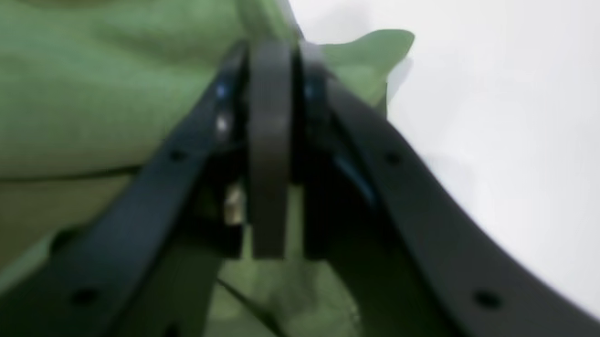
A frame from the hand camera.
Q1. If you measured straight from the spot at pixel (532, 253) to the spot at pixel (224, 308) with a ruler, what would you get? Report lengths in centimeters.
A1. 10.9 cm

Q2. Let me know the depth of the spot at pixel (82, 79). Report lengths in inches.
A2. 5.7 in

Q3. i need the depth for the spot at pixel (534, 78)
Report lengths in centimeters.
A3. 17.1 cm

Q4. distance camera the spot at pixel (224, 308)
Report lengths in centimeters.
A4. 16.5 cm

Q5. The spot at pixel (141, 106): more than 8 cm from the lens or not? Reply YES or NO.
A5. YES

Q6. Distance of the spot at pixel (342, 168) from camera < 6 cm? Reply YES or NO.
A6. NO

